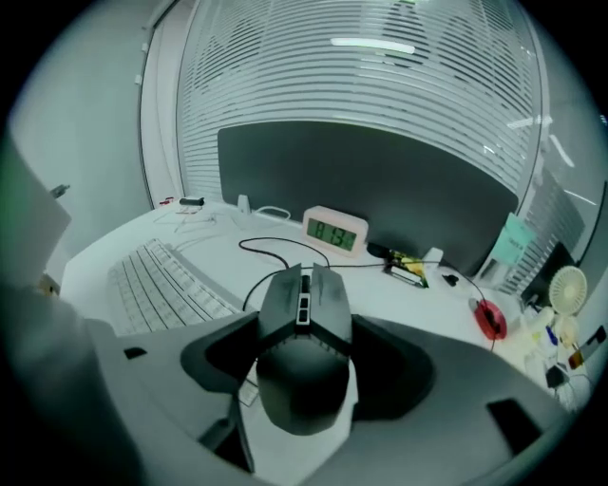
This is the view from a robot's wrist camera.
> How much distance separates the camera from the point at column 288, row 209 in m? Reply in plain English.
Its depth is about 0.366 m.
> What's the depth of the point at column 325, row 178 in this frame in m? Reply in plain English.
The depth is 0.291 m.
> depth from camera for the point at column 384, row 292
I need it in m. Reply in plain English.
0.223 m or so.
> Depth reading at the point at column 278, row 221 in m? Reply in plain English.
Close to 0.398 m.
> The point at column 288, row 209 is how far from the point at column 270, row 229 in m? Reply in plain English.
~0.070 m
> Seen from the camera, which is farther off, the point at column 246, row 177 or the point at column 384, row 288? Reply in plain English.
The point at column 246, row 177 is further.
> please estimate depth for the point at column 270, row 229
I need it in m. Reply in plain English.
0.360 m from the camera.
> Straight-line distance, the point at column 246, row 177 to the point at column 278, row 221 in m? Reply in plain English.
Straight line: 0.156 m.
